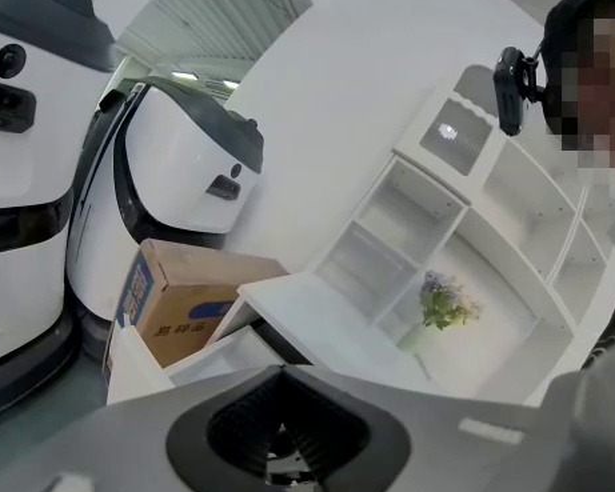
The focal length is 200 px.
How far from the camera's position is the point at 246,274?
58.3 cm

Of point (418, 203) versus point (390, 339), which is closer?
point (390, 339)

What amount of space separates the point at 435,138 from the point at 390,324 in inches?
28.22

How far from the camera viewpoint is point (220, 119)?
50.6 centimetres

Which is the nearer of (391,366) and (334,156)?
(391,366)

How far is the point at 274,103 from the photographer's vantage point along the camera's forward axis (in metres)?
1.05

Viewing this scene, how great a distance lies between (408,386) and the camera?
0.42 meters

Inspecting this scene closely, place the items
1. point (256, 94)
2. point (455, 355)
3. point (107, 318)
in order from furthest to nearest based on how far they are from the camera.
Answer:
point (256, 94) > point (455, 355) > point (107, 318)

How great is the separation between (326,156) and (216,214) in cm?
57.8

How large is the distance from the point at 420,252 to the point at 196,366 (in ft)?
2.56

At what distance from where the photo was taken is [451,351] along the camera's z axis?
0.72 metres

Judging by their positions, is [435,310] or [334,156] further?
[334,156]

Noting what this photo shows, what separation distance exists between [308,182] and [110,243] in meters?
0.83

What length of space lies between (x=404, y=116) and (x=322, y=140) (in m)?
0.41

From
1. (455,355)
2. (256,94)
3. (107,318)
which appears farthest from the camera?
(256,94)

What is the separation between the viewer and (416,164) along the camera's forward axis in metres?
0.59

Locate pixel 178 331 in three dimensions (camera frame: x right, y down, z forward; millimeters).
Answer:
(-324, 212, 416)

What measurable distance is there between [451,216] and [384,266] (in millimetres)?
326

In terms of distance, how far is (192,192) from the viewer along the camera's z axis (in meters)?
0.54

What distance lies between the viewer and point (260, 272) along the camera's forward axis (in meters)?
0.67

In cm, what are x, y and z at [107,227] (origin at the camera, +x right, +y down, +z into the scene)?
(-57.7, -7.2, 42.5)

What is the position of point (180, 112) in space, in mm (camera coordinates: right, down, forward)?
(-326, -371, 433)

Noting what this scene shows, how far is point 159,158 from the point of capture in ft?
1.46
